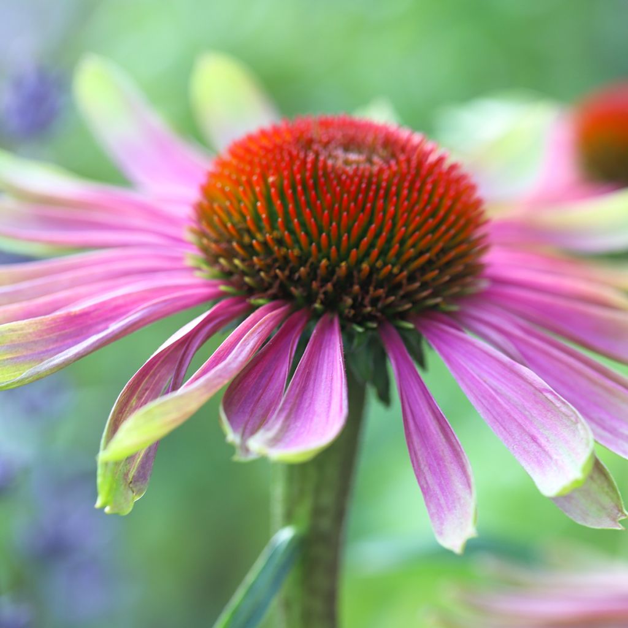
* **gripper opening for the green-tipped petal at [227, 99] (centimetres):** 1.1
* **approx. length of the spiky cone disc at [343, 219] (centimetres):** 3.4
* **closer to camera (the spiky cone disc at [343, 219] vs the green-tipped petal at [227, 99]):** spiky cone disc
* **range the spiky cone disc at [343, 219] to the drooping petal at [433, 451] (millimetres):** 31
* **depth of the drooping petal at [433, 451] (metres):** 0.130
